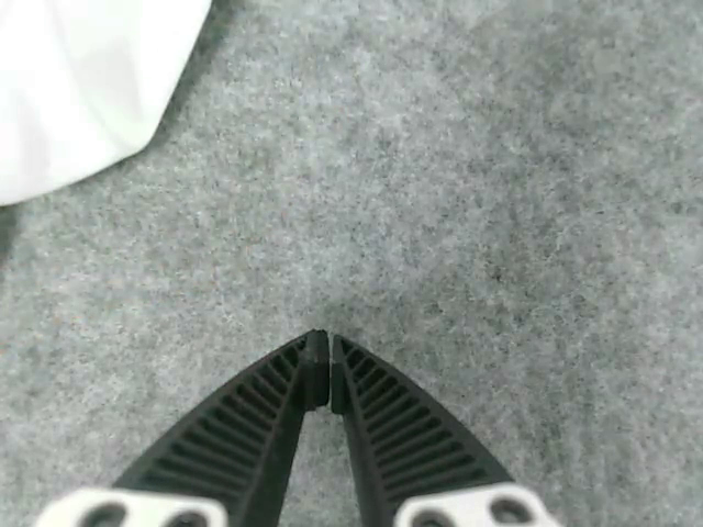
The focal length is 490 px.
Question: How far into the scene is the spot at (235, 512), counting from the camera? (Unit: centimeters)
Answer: I'd say 7.4 centimeters.

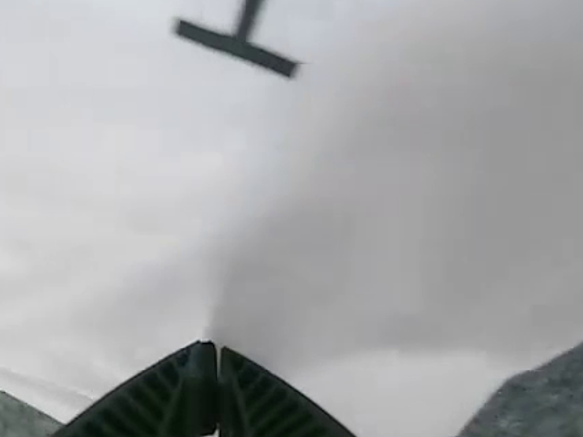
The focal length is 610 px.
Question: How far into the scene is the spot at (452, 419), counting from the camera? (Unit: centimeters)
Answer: I'd say 15.5 centimeters.

